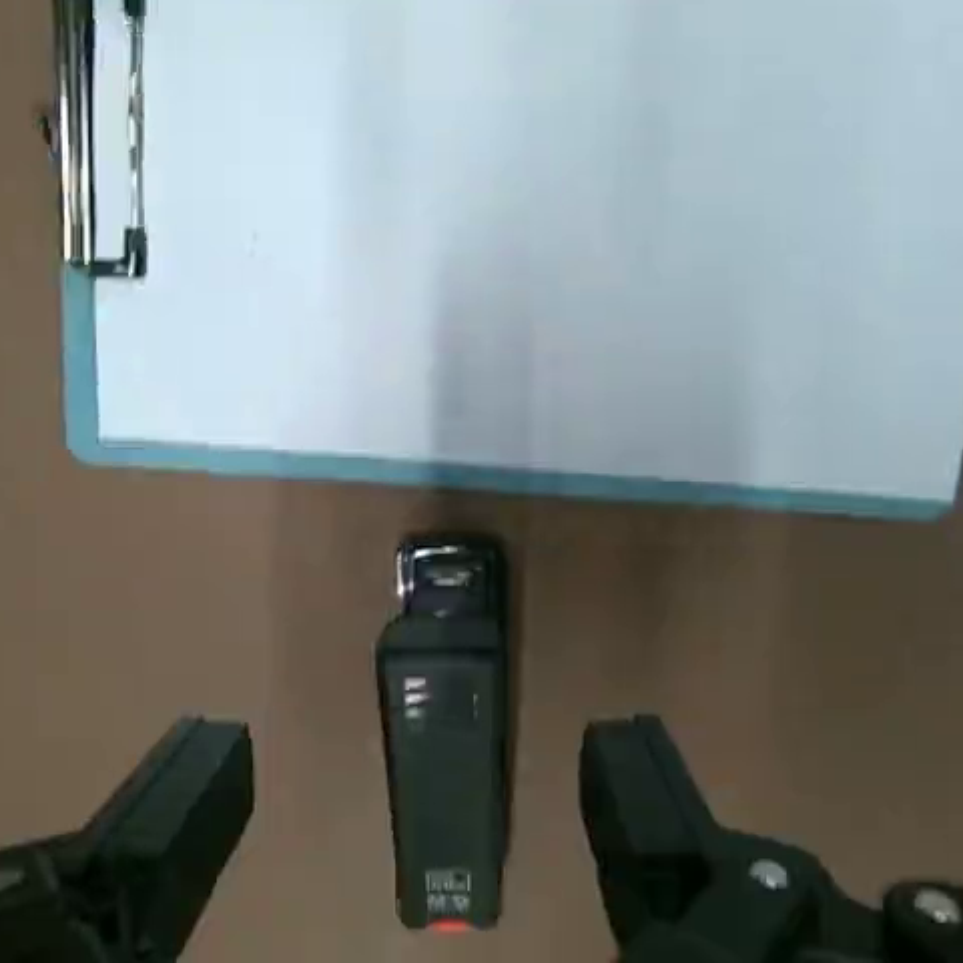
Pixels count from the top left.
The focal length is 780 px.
Q1. From end to end, how long is the stapler at <446, 755>? In m, please. A rough figure will do. Tell me briefly.
A1. Around 0.12 m, longest side.

Q2. I'm wondering whether the stapler at <446, 755> is less wide than 0.018 m.
A2. no

Q3. Of the two, the stapler at <446, 755> and the paper at <556, 229>, which is closest to the camera? Answer in a sentence.
A3. The stapler is in front.

